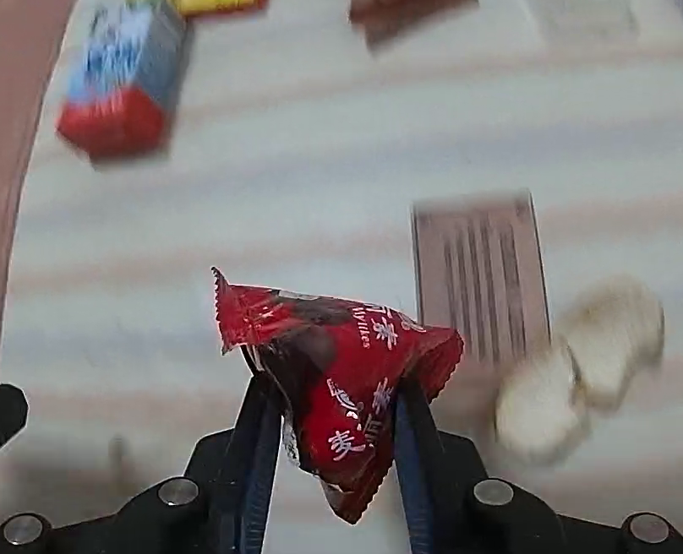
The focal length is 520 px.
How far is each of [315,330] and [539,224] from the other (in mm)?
128

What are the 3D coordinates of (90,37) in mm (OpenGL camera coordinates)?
(-141, 134, -248)

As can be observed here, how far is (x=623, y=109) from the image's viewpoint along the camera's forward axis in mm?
199

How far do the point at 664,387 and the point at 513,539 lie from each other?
145 mm

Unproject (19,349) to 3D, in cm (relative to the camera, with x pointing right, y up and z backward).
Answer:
(-17.5, -4.1, -24.5)

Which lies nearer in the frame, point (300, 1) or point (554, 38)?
point (554, 38)

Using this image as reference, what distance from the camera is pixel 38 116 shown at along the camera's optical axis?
0.29 metres

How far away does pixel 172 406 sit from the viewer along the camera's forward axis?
8.45 inches

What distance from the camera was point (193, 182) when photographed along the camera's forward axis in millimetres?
242

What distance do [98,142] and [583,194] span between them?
9.19 inches

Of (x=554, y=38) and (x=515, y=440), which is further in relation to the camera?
(x=554, y=38)

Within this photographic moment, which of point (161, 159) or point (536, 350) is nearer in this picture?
point (536, 350)

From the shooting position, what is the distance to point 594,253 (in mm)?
188

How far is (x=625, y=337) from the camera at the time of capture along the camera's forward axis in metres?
0.17

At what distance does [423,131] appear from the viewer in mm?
219

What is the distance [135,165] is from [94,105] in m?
0.04

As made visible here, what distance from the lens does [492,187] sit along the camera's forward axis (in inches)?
8.08

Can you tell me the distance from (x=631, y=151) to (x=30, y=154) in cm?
33.2

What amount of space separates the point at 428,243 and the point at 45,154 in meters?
0.24

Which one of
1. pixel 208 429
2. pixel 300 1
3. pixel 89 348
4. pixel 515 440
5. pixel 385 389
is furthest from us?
pixel 300 1

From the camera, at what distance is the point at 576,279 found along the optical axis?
7.38 inches

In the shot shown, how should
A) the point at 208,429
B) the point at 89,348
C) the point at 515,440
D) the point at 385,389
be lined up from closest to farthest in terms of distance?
the point at 385,389
the point at 515,440
the point at 208,429
the point at 89,348

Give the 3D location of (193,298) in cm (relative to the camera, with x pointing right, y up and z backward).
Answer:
(-6.5, -1.0, -22.5)
